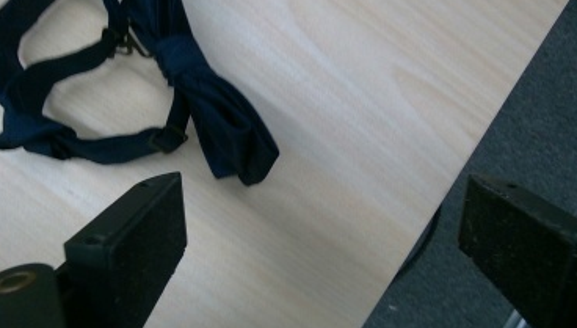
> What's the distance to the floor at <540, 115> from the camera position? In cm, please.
Looks like 90.3cm.
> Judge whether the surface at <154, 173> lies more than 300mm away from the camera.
No.
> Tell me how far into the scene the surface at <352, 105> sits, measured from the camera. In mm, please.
Its depth is about 175mm.
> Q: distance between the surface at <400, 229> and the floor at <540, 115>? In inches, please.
~38.3in
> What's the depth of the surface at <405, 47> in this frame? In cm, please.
The depth is 18.0cm.
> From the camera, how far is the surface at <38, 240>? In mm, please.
Maybe 156mm.
